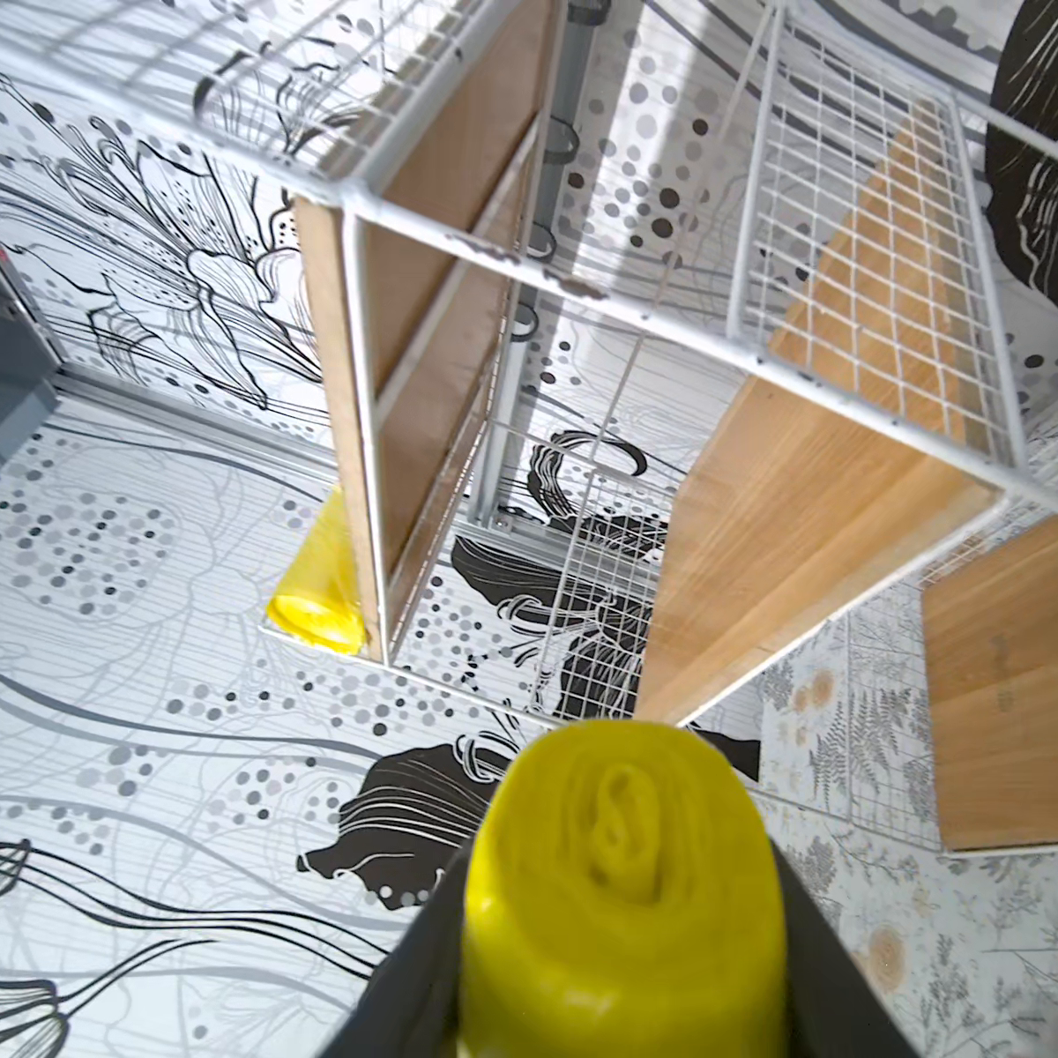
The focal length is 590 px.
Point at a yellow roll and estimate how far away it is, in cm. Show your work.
Location: (622, 935)
Opposite edges: (465, 889), (778, 889)
Apparent span = 778 - 465 = 313 px
Real span ≈ 3.9 cm
Depth = focal length * real span / apparent span = 590 * 3.9 / 313 = 7.4 cm
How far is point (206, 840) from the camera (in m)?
0.578
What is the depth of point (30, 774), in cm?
56.0
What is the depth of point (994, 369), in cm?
16.0
